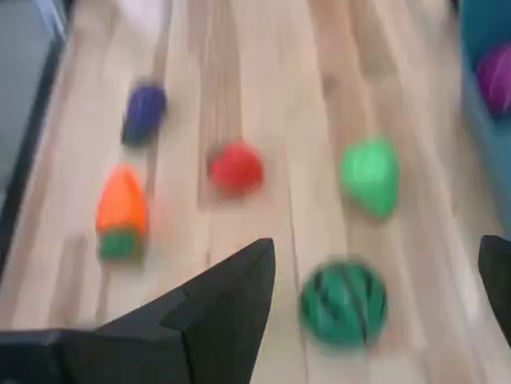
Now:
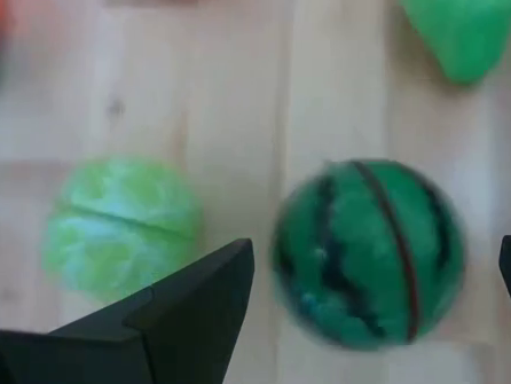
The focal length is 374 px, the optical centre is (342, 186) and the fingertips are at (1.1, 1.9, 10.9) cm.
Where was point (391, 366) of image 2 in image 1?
[374, 374]
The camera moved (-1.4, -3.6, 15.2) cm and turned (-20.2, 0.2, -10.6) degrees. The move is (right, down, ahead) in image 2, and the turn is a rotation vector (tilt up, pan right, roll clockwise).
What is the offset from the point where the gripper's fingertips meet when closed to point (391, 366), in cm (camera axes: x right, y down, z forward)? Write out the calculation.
Match in image 1: (374, 374)
Lens distortion: small
Corrected for the turn = (374, 374) rotated by (20.2, -0.2, 10.6) degrees = (349, 231)
Disparity in y = 231 − 366 = -135 px
Pixels from centre = 231 − 186 = 45 px
Depth = (focal length × move down − pixels from centre × move ahead) ÷ disparity = (374 × (-3.6) − 45 × 15.2) ÷ (-135) = (-1346.4 − 684) ÷ (-135) = -2030.4 ÷ (-135) = 15.0 cm
Right of the camera = (x − centre x) × depth ÷ focal length = (391 − 342) × 15.0 ÷ 374 = 2.0 cm
Down from the camera = (y − centre y) × depth ÷ focal length = (366 − 186) × 15.0 ÷ 374 = 7.2 cm
From the fingertips = (right, down, depth) − fingertips = (2.0, 7.2, 15.0) − (1.1, 1.9, 10.9) = (0.9, 5.3, 4.1) cm
Between the fingers? no
